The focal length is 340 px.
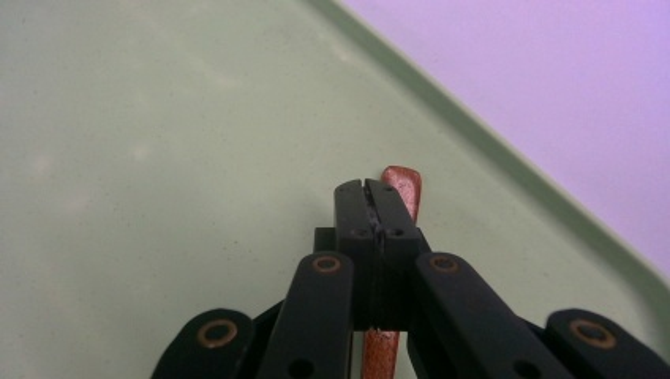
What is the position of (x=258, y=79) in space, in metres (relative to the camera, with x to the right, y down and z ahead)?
(-0.035, -0.050, 0.157)

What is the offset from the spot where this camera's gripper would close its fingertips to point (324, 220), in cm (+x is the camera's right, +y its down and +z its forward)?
(-1.3, 0.6, 2.5)

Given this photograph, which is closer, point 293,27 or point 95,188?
point 95,188

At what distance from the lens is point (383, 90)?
0.15m

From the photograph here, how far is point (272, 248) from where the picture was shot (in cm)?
13.4

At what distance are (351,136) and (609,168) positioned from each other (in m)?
0.11

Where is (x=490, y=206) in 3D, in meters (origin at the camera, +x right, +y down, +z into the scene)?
(0.063, 0.007, 0.137)

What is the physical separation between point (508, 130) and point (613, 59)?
0.07m

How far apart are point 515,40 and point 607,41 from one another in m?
0.04

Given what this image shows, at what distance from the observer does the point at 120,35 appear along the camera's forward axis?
0.17 meters

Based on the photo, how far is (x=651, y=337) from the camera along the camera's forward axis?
12.1cm

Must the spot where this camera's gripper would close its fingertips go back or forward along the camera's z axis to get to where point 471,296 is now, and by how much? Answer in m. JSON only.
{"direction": "back", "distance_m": 0.055}

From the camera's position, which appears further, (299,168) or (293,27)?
(293,27)

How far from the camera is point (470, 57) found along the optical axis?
162 mm

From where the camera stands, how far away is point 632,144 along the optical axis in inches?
5.82

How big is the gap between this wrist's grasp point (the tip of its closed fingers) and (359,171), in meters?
0.03

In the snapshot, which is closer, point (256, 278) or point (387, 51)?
point (256, 278)

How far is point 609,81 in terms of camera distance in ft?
0.52

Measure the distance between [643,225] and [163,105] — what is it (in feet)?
0.69

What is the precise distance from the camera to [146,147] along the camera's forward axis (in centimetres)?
14.9

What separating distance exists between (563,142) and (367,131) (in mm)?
86

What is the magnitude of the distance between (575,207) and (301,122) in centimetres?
11.4

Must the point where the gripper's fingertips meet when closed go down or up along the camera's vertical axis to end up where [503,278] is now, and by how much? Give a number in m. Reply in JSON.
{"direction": "down", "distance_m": 0.027}

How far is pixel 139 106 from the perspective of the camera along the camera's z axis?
15.5 cm

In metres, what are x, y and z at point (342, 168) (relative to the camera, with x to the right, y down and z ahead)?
(0.003, -0.009, 0.144)
